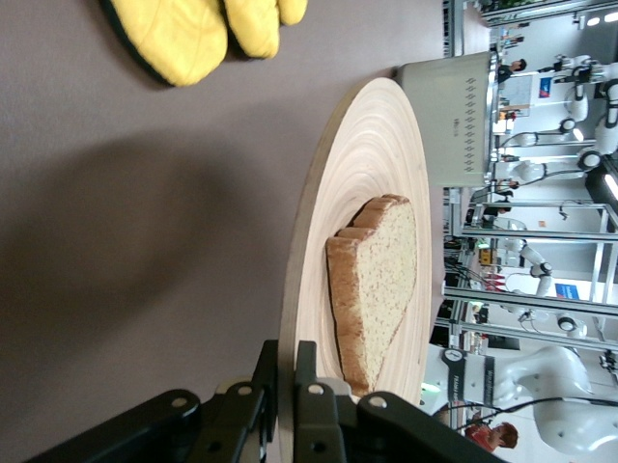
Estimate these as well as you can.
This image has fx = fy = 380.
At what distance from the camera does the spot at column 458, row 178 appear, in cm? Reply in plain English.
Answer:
Seen from the camera, the spot at column 458, row 178 lies at a depth of 73.3 cm.
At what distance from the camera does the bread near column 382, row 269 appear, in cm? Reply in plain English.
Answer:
Seen from the camera, the bread near column 382, row 269 lies at a depth of 25.6 cm.
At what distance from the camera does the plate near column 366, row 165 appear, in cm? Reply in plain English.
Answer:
Seen from the camera, the plate near column 366, row 165 lies at a depth of 25.3 cm.
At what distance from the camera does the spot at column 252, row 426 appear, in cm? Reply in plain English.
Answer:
Seen from the camera, the spot at column 252, row 426 lies at a depth of 10.2 cm.
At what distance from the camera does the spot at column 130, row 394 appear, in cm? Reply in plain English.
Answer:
Seen from the camera, the spot at column 130, row 394 lies at a depth of 23.7 cm.
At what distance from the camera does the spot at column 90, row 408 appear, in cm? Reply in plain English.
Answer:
Seen from the camera, the spot at column 90, row 408 lies at a depth of 21.4 cm.
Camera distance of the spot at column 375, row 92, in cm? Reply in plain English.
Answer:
From the lens, the spot at column 375, row 92 is about 22.8 cm away.
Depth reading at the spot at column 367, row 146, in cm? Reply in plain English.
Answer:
In camera coordinates, the spot at column 367, row 146 has a depth of 24.6 cm.
